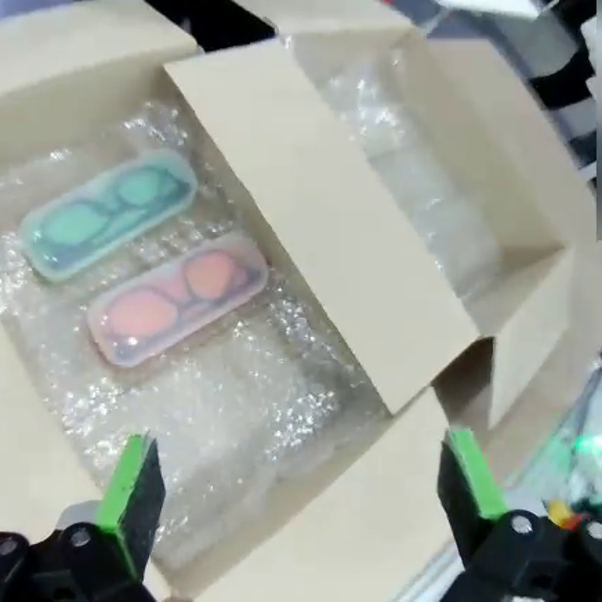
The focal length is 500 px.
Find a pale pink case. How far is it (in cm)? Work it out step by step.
Location: (178, 300)
Opposite edges: (96, 342), (260, 254)
Size in the image = √((260 - 96)² + (342 - 254)²) = 186 px
Actual size ≈ 16.5 cm
Depth = focal length · actual size / size in the image = 500 · 16.5 / 186 = 44.4 cm
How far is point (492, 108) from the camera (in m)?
0.792
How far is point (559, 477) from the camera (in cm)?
79.9
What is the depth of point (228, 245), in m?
0.446
